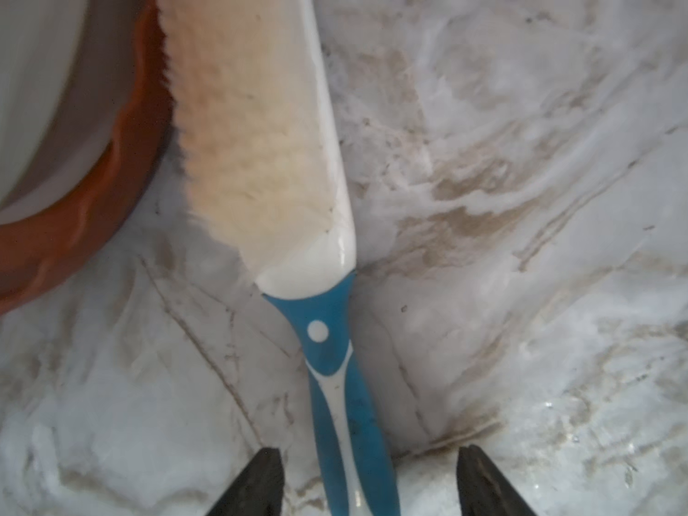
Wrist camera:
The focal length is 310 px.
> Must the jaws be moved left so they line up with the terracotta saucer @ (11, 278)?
Yes
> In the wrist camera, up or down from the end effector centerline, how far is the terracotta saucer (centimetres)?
up by 4.5
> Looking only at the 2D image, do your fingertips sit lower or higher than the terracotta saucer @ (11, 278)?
Lower
